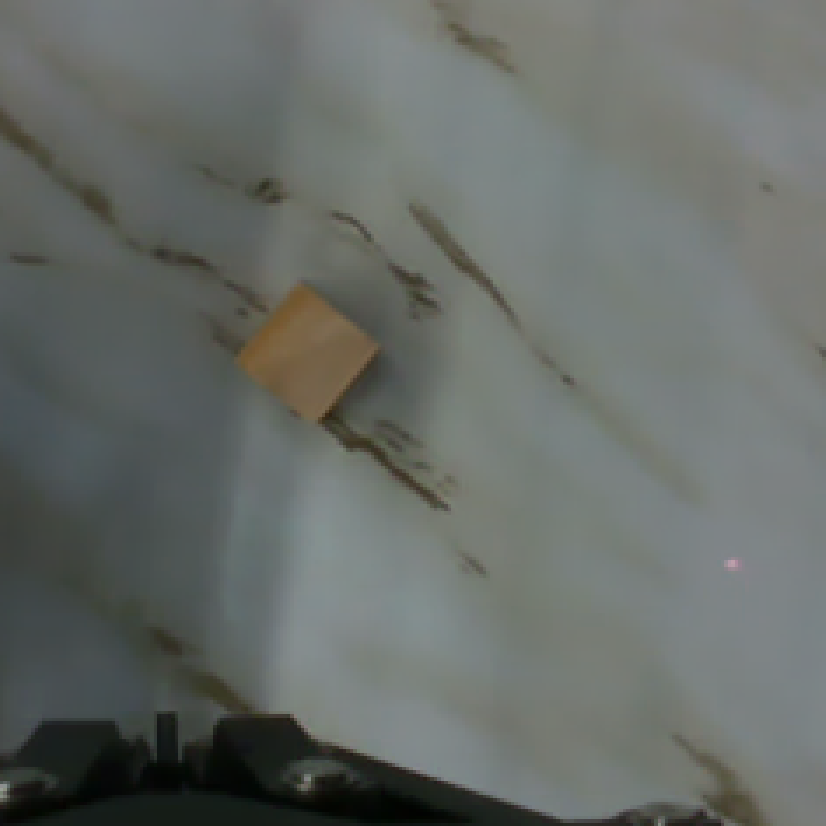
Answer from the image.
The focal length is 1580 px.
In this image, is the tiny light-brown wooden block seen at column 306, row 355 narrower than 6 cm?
Yes
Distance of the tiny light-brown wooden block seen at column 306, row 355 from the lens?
I'd say 444 mm.
